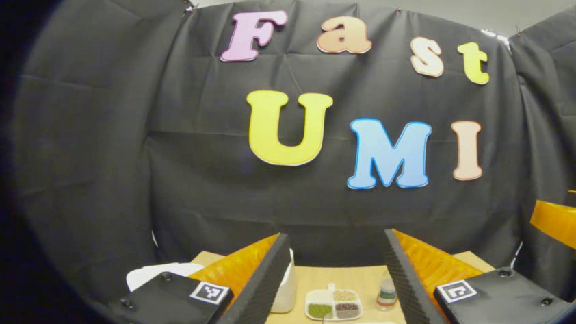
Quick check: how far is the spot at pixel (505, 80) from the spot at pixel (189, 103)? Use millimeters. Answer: 1666 millimetres or so.
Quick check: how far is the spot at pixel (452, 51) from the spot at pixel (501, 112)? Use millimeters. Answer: 456 millimetres or so.
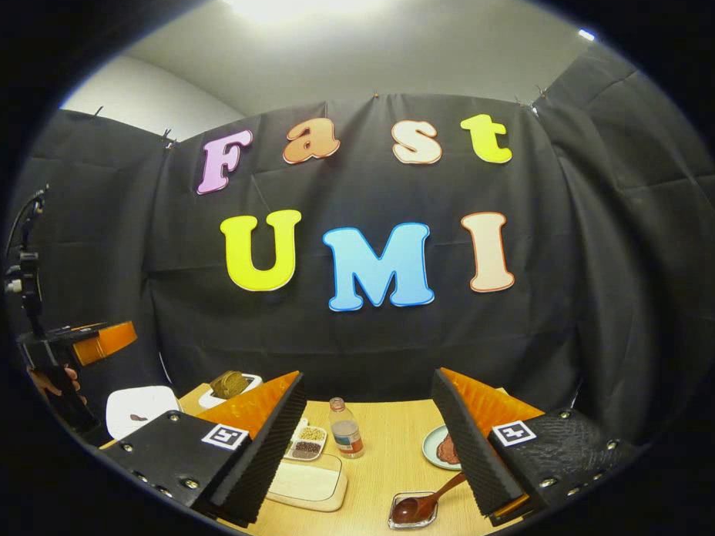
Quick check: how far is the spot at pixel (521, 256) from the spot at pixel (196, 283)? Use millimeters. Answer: 1268 millimetres or so.
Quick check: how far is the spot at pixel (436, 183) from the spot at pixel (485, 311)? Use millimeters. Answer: 552 millimetres or so.
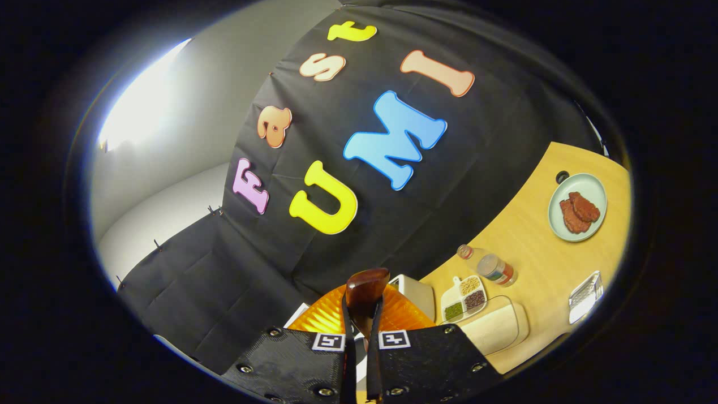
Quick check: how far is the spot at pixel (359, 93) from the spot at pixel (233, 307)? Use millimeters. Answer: 1652 millimetres or so.
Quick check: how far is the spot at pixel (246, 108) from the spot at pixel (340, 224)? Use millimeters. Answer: 2025 millimetres or so.
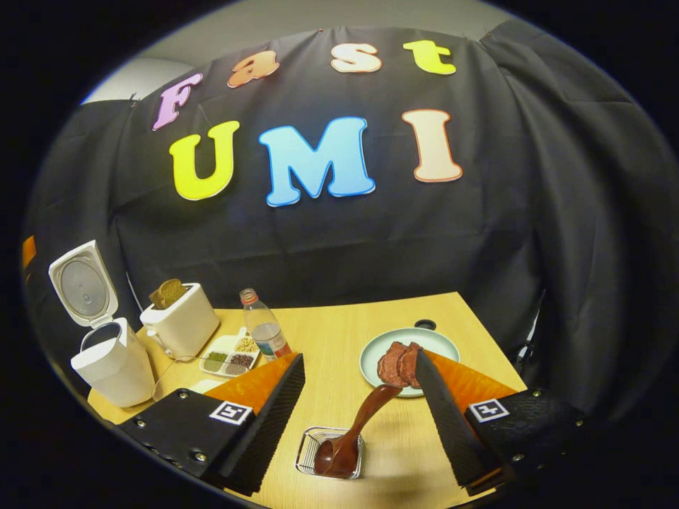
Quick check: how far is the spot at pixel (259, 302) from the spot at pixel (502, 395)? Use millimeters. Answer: 405 millimetres or so.
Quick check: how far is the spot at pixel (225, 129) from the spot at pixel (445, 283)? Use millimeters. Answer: 1033 millimetres or so.
